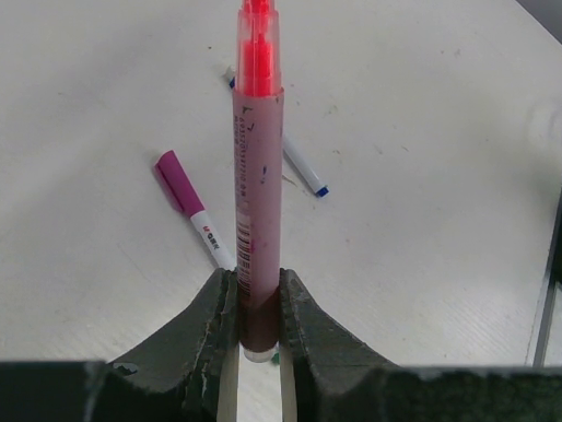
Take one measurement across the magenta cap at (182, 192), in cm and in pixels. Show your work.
Actual size ≈ 3.9 cm
Edge pixels: (162, 155), (194, 213)
Apparent size = sqrt((194 - 162)^2 + (213 - 155)^2) = 66 px
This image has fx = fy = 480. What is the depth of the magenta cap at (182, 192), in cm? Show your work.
Depth = focal length * actual size / apparent size = 480 * 3.9 / 66 = 28.4 cm
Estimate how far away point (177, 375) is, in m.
0.069
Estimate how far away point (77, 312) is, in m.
0.232
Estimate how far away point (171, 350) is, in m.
0.083
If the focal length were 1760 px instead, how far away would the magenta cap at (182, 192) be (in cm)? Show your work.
Depth = focal length * actual size / apparent size = 1760 * 3.9 / 66 = 104.0 cm
